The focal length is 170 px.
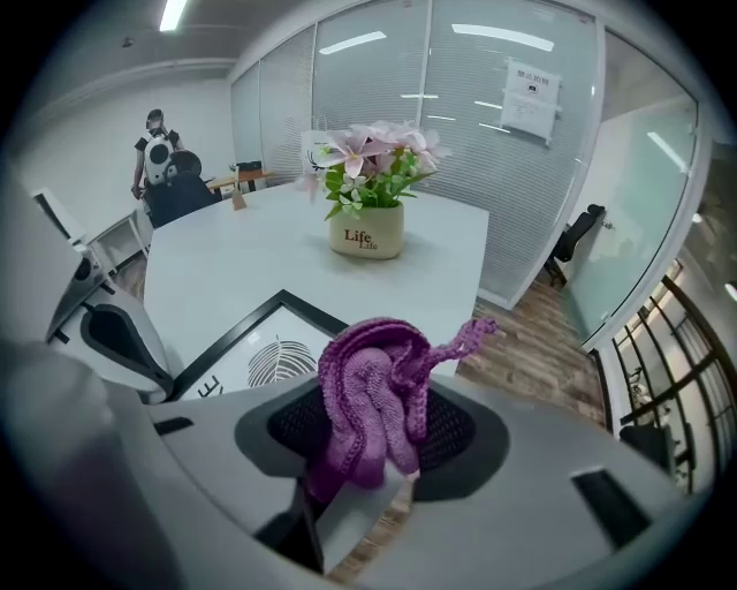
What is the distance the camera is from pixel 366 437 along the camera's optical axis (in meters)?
0.064

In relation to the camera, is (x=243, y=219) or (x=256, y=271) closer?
(x=256, y=271)

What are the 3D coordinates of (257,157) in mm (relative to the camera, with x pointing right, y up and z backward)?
(-1652, 1963, -1901)

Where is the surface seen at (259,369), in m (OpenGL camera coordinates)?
(-0.092, -0.065, -0.123)

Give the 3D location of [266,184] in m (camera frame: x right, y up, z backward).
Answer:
(-1.511, 1.550, -2.081)

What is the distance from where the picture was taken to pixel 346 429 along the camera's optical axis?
67 millimetres

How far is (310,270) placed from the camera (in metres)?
0.239

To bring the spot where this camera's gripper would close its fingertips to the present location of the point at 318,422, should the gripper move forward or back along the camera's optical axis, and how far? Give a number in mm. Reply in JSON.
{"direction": "back", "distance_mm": 36}

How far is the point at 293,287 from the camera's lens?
0.209m

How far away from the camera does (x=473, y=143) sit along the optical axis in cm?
83.9

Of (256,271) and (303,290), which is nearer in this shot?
(303,290)

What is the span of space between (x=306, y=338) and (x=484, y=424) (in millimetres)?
144

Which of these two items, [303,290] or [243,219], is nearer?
[303,290]

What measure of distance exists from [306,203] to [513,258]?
1.403 meters

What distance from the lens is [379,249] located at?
255mm

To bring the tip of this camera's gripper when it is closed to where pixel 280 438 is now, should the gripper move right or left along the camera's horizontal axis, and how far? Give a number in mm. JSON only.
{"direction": "left", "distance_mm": 28}

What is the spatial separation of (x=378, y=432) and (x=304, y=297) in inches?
6.47

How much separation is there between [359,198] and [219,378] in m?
0.214

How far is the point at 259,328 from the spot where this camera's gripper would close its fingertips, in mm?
111

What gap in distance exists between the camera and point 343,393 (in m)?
0.071

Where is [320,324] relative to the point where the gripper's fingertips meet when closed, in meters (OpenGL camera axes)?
(-0.040, 0.022, -0.054)

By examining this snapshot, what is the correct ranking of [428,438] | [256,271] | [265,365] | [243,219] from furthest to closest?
[243,219], [256,271], [265,365], [428,438]

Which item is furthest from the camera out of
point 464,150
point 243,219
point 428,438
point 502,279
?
point 502,279

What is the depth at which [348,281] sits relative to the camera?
0.225 metres

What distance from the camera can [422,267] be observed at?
0.855 feet

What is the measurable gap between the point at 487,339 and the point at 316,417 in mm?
1335

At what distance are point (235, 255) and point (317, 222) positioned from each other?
0.623 feet
